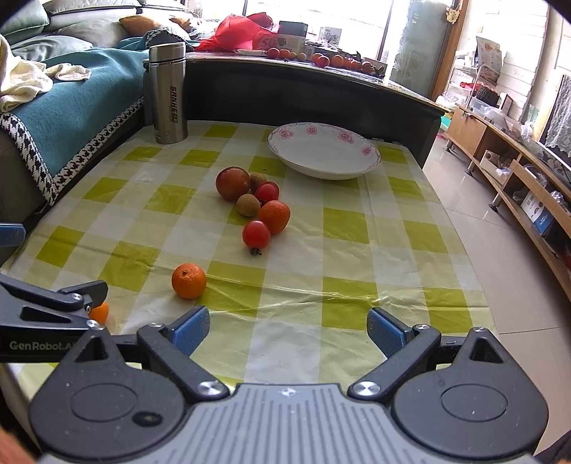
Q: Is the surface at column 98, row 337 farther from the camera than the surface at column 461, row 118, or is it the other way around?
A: the surface at column 461, row 118
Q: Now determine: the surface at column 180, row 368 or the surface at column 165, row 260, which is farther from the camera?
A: the surface at column 165, row 260
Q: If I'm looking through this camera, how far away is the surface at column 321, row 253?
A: 284 millimeters
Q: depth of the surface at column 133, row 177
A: 339 millimeters
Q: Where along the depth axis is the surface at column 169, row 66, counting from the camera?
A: 326 millimeters
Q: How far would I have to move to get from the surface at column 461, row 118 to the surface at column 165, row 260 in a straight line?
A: 2033 millimeters
